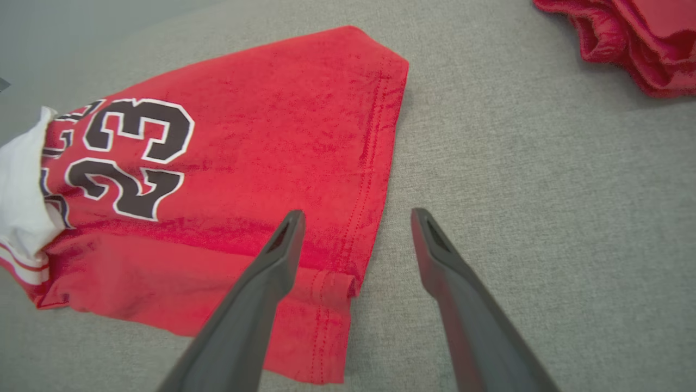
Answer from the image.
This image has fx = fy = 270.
**Question:** Let me know the depth of the garment @ (272,108). Use cm.
**Answer:** Somewhere near 18.6 centimetres.

**Question:** What's the depth of the spot at pixel (294,246) in this frame, in cm?
**Answer:** Looks like 9.2 centimetres.

**Question:** Quick one: how much further out is the spot at pixel (303,115) than the spot at pixel (563,322), in cm?
**Answer:** by 4.7 centimetres

**Question:** Say the depth of the spot at pixel (193,102). Use cm.
**Answer:** I'd say 18.5 centimetres.

**Question:** camera to the spot at pixel (399,150) distance pls
Use cm.
**Answer:** Maybe 18.4 centimetres.

**Question:** Find the depth of the spot at pixel (496,158). Use cm.
**Answer:** Depth: 17.0 centimetres.

**Question:** What's the spatial distance between the spot at pixel (294,246) and the garment @ (272,108), in cm?
**Answer:** About 12.6 centimetres apart.

**Question:** What is the distance between the spot at pixel (563,322) and the spot at pixel (399,150), measured point to point, in cm?
**Answer:** Estimated: 13.4 centimetres.

